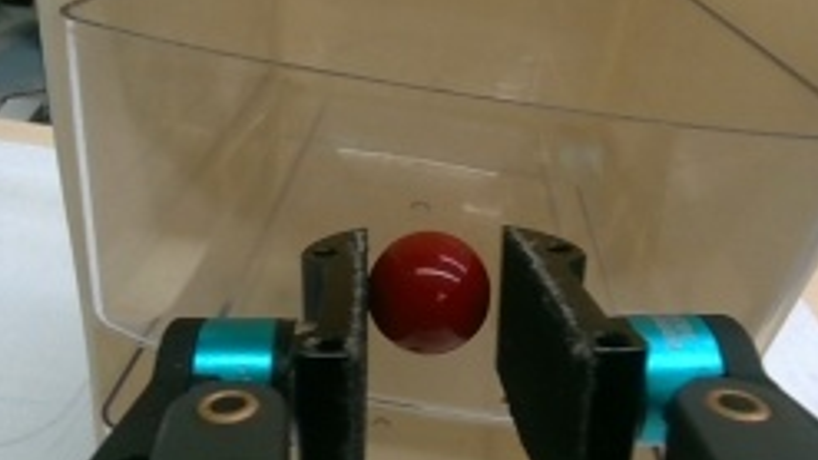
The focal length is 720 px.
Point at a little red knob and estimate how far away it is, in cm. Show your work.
Pixel: (425, 273)
Edges: (430, 233), (430, 352)
Apparent span = 352 - 233 = 119 px
Actual span ~ 1.8 cm
Depth = focal length * actual span / apparent span = 720 * 1.8 / 119 = 10.9 cm
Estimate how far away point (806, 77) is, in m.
0.125
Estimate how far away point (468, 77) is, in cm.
25.1
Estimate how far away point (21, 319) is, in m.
0.293
